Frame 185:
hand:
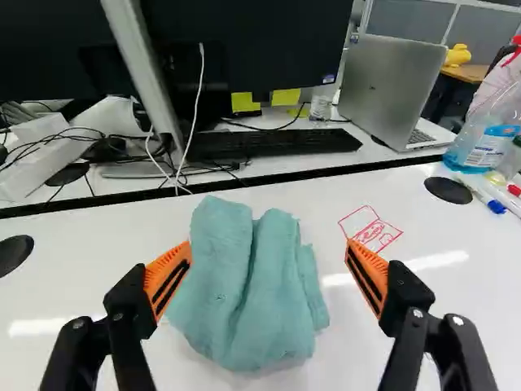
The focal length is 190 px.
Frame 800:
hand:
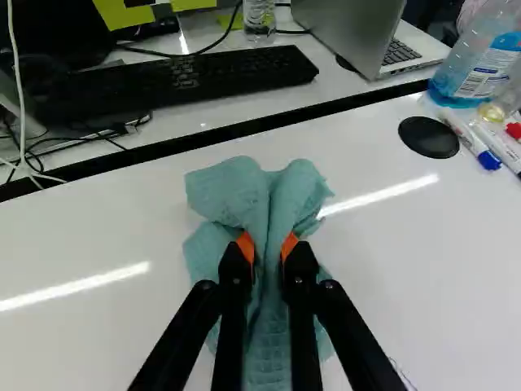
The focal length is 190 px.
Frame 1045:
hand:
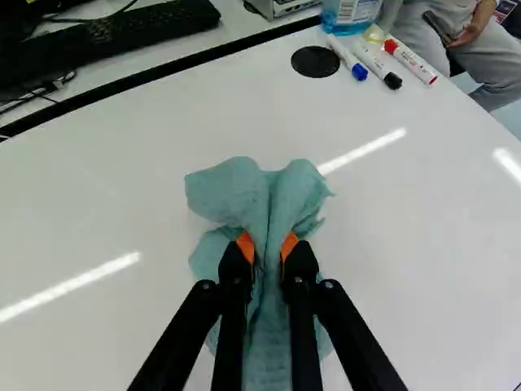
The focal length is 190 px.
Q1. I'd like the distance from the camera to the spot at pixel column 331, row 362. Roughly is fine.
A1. It's about 19 cm away.

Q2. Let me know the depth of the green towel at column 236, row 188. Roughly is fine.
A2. Somewhere near 18 cm.

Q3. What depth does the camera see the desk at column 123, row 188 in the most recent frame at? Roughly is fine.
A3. 26 cm from the camera.

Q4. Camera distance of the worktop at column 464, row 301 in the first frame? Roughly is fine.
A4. Roughly 25 cm from the viewpoint.

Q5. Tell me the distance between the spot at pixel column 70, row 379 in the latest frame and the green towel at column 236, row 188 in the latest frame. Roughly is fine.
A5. Just about 25 cm.

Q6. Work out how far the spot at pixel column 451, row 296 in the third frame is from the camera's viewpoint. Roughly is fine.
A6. I'd estimate 21 cm.

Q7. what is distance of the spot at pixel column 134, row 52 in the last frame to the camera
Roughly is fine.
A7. About 37 cm.

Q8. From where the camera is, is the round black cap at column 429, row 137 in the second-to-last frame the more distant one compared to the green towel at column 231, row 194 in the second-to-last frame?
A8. yes

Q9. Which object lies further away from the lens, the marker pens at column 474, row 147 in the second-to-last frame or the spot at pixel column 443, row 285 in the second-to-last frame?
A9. Looks like the marker pens at column 474, row 147 in the second-to-last frame.

